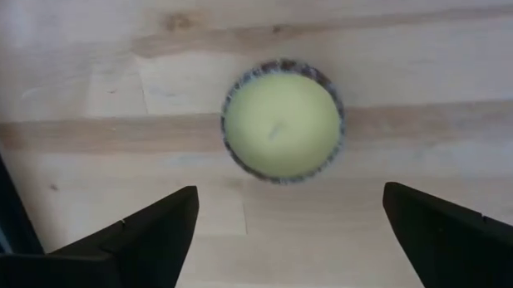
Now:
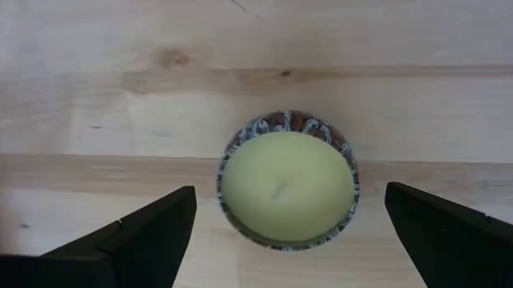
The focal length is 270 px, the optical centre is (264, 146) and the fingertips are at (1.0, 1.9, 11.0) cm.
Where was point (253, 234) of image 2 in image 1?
[253, 170]
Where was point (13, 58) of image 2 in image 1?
[35, 32]
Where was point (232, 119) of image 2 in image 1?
[231, 74]
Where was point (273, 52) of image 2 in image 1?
[266, 11]
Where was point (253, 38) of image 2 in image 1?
out of view
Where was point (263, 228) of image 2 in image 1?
[262, 165]
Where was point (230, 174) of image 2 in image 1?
[232, 117]
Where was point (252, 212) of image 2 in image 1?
[252, 151]
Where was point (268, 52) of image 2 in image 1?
[261, 11]
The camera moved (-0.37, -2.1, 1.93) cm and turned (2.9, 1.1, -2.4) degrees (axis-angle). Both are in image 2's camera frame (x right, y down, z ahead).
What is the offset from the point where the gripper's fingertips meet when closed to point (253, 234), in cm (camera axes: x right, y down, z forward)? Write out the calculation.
Match in image 1: (253, 170)
Lens distortion: small
With the camera's turn undone = (253, 170) rotated by (-2.9, -1.1, 2.4) degrees = (246, 183)
Shift in y = 183 - 234 = -51 px
Pixels from centre = 183 - 146 = 37 px
Depth = (focal length * move down - pixels from centre * move ahead) / shift = (270 * (-2.1) - 37 * 1.93) / (-51) = (-567 - 71.41) / (-51) = -638.41 / (-51) = 12.5 cm
Right of the camera = (x - centre x) * depth / focal length = (253 - 264) * 12.5 / 270 = -0.5 cm
Down from the camera = (y - centre y) * depth / focal length = (234 - 146) * 12.5 / 270 = 4.1 cm
Offset = (right, down, depth) - fingertips = (-0.5, 4.1, 12.5) - (1.0, 1.9, 11.0) = (-1.5, 2.2, 1.5) cm
Would closing now pinch that exact spot? no
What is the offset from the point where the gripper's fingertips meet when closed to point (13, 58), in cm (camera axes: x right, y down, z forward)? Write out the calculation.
Match in image 1: (35, 32)
Lens distortion: small
With the camera's turn undone = (35, 32) rotated by (-2.9, -1.1, 2.4) degrees = (36, 37)
Shift in x = 36 - 13 = 23 px
Pixels from centre = 36 - 264 = -228 px
Depth = (focal length * move right - pixels from centre * move ahead) / shift = (270 * (-0.37) - (-228) * 1.93) / 23 = (-99.9 - (-440.04)) / 23 = 340.14 / 23 = 14.8 cm
Right of the camera ≈ -13.9 cm
Down from the camera ≈ -4.9 cm
Offset = (right, down, depth) - fingertips = (-13.9, -4.9, 14.8) - (1.0, 1.9, 11.0) = (-14.9, -6.8, 3.8) cm
Would closing now pinch that exact spot? no
